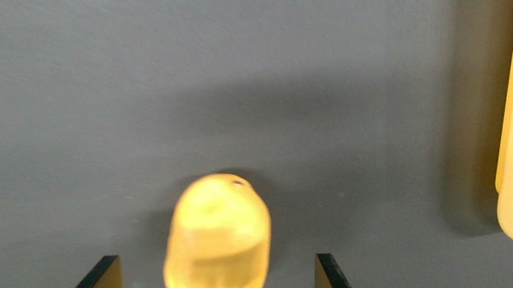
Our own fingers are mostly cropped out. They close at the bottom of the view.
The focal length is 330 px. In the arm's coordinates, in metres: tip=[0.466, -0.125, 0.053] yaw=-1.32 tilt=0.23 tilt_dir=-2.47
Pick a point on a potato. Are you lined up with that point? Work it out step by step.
Potato: at (218, 247)
Going straight down, the gripper lands at: (218, 257)
Error right in the image ≈ 0.000 m
Error up in the image ≈ 0.006 m
Image right, in the arm's axes = (cos(yaw), sin(yaw)) = (cos(-1.32), sin(-1.32)) = (0.248, -0.969)
Image up, in the arm's axes = (-sin(yaw), cos(yaw)) = (0.969, 0.248)
Move = error right × image right + error up × image up = 0.000 × (0.248, -0.969) + 0.006 × (0.969, 0.248) = (0.006, 0.001) m
Goal = tip + move = (0.466, -0.125) + (0.006, 0.001) = (0.472, -0.124) m
Length of the move = √(0.006² + 0.001²) = 0.006 m
Lined up (within 0.02 m)? 0.006 < 0.02, so yes
